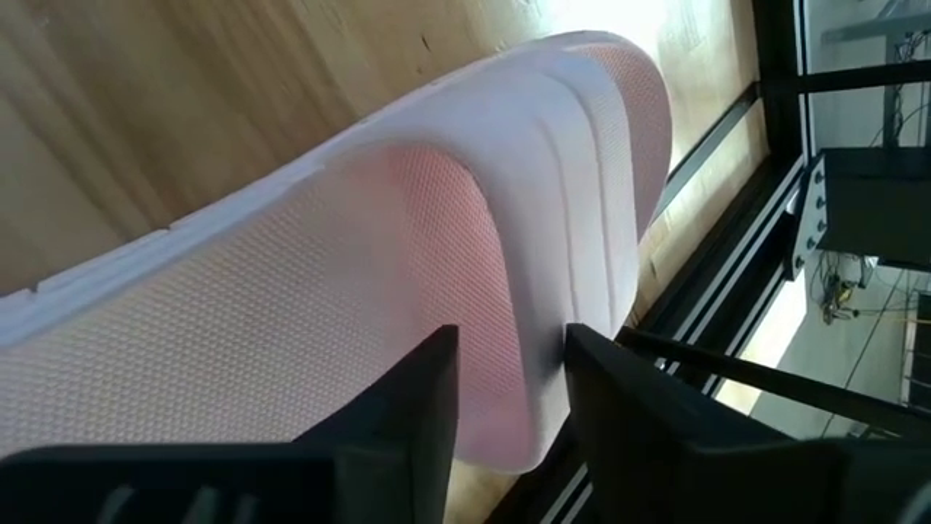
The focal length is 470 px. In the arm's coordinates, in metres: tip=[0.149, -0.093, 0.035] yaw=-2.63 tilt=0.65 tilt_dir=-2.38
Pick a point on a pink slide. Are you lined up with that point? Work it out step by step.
Pink slide: pixel (460, 217)
Going straight down, the gripper lands at: (519, 343)
Offset right in the image ~ 0.007 m, after correcting for the viewing angle (in raw pixels, the point is left of the landing spot)
Offset up in the image ~ 0.026 m
Image right, in the arm's axes = (cos(yaw), sin(yaw)) = (cos(-2.63), sin(-2.63)) = (-0.872, -0.490)
Image up, in the arm's axes = (-sin(yaw), cos(yaw)) = (0.490, -0.872)
Move = offset right * image right + offset up * image up = 0.007 * (-0.872, -0.490) + 0.026 * (0.490, -0.872) = (0.007, -0.026) m
Goal = tip + move = (0.149, -0.093) + (0.007, -0.026) = (0.156, -0.119) m
Length of the move = sqrt(0.007**2 + (-0.026)**2) = 0.027 m
Lined up (within 0.02 m)? 0.027 >= 0.02, so no
